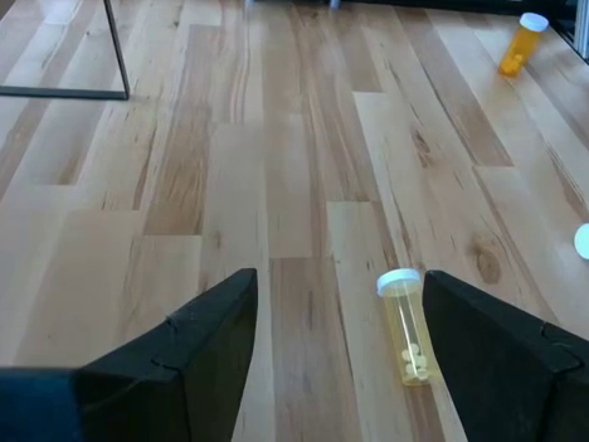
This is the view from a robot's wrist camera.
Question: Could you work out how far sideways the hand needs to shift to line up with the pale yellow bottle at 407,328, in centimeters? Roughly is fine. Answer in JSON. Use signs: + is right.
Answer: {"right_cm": 5}

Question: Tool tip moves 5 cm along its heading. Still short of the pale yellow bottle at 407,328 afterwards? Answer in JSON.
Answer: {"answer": true}

